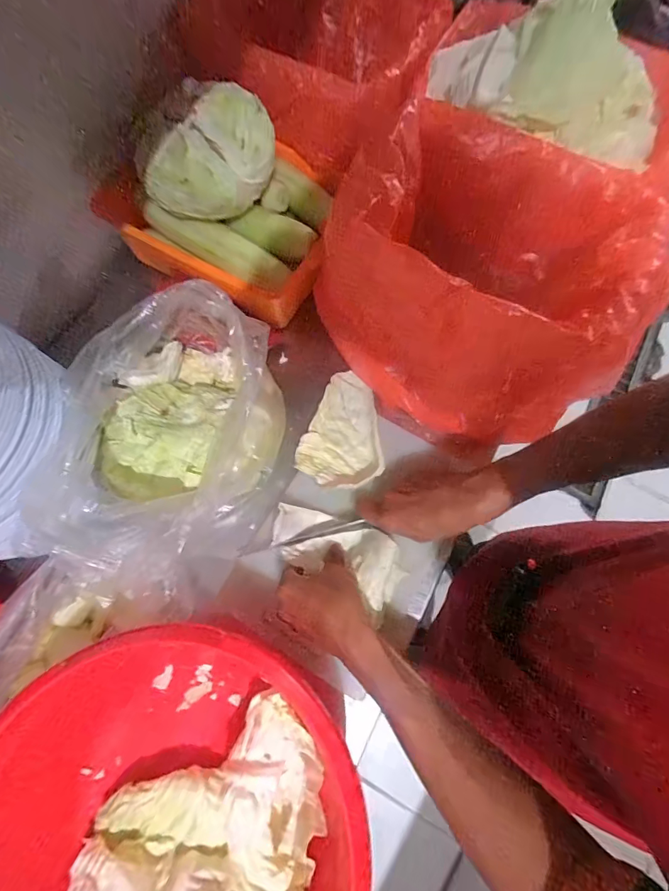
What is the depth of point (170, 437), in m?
0.369
